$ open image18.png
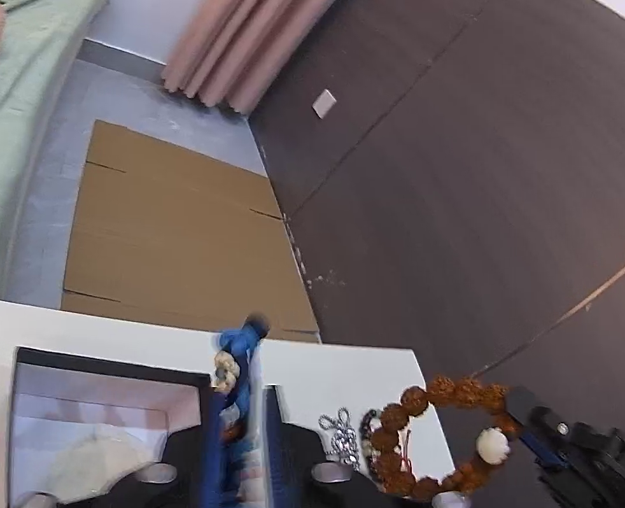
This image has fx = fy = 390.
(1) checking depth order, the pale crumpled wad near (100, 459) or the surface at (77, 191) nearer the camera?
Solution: pale crumpled wad near (100, 459)
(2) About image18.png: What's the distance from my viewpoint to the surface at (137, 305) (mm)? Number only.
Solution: 779
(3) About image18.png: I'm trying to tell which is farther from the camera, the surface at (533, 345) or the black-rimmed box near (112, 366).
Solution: surface at (533, 345)
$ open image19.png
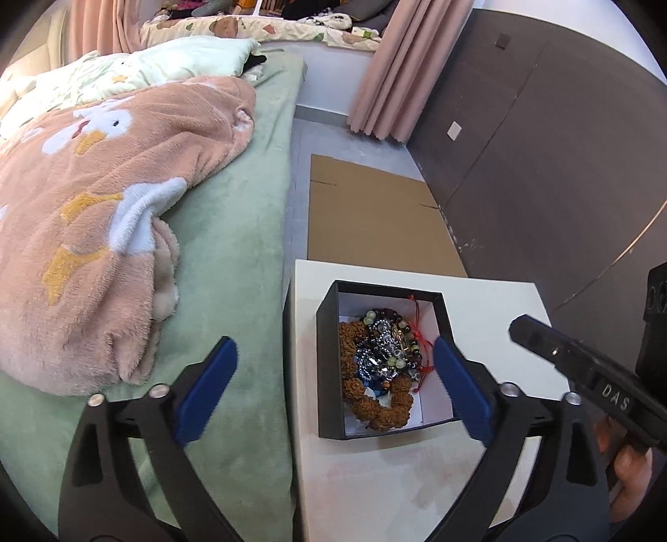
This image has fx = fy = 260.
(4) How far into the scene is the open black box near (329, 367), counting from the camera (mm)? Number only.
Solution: 178
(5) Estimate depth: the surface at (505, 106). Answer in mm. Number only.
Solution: 768
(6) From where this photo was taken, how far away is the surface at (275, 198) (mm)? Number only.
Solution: 339
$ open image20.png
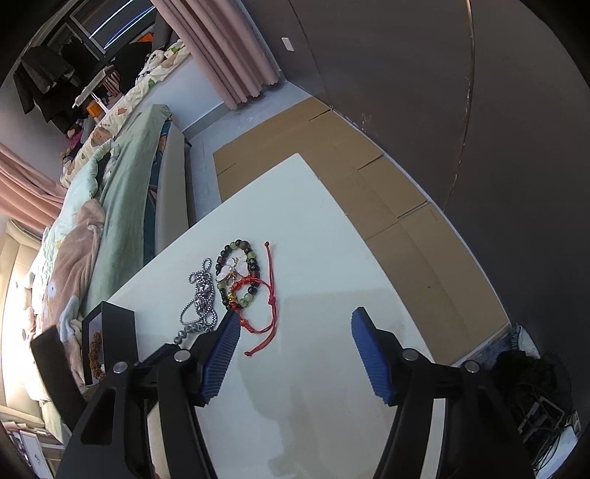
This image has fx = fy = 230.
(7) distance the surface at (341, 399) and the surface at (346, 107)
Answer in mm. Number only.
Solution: 1022
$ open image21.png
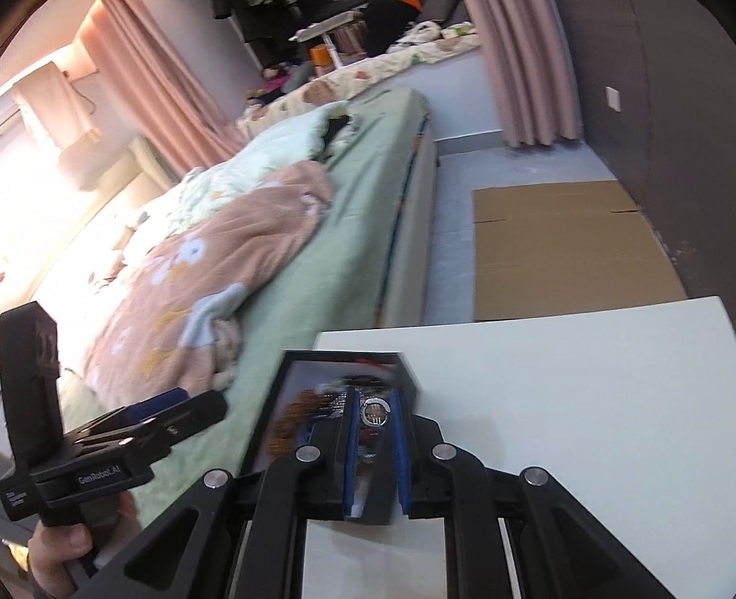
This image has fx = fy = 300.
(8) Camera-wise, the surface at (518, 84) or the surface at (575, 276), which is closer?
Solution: surface at (575, 276)
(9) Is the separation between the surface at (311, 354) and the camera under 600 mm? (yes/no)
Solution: Yes
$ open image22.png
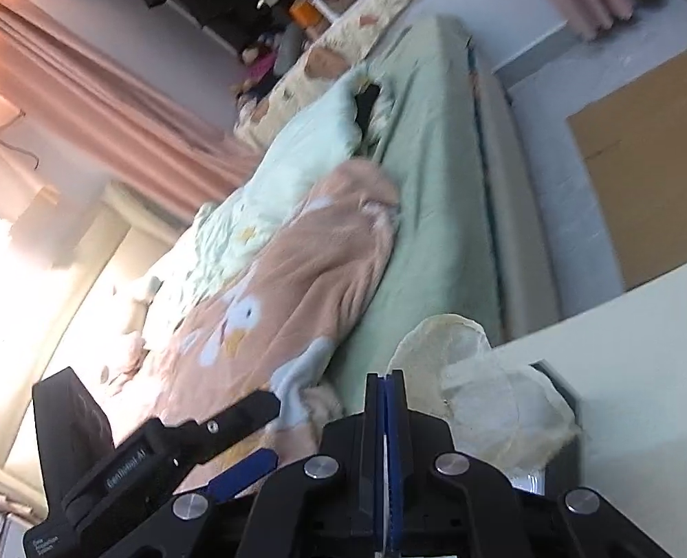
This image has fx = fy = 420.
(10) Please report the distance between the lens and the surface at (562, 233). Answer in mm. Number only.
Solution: 926
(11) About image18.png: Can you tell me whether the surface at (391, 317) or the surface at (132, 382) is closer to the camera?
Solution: surface at (132, 382)
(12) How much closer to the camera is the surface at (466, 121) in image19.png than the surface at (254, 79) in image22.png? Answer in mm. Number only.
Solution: 1251
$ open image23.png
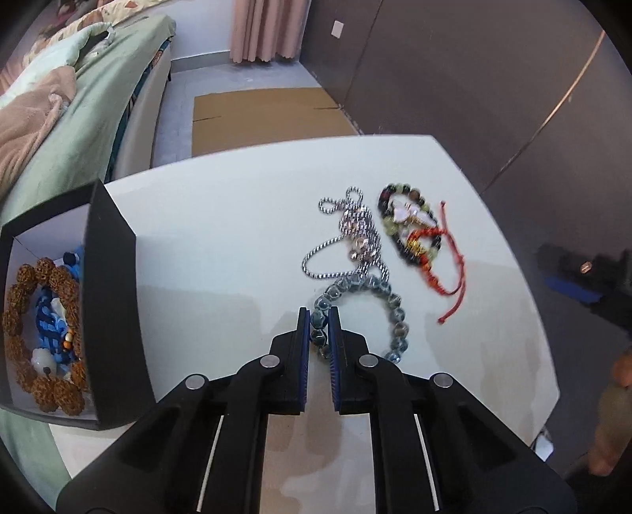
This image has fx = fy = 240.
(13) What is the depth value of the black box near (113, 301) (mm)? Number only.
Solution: 87
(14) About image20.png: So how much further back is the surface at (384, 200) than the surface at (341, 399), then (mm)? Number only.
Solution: 546
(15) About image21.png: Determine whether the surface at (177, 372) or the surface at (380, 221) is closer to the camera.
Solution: surface at (177, 372)
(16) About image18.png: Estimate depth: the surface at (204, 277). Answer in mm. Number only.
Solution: 966
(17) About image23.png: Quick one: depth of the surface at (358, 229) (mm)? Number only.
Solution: 175
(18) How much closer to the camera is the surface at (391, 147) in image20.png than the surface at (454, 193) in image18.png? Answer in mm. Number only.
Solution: 197
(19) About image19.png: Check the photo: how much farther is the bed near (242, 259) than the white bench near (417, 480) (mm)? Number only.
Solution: 92
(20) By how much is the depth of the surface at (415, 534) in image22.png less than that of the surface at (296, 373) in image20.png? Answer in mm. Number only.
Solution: 106
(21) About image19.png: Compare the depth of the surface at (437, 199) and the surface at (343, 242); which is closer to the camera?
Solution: surface at (343, 242)
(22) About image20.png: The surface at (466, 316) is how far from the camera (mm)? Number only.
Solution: 467
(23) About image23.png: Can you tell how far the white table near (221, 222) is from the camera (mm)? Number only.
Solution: 156
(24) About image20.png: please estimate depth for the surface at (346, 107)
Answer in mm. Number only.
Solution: 823
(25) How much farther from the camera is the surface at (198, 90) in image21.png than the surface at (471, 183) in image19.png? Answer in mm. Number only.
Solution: 338
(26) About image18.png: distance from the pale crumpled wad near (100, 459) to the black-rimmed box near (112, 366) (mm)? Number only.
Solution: 54
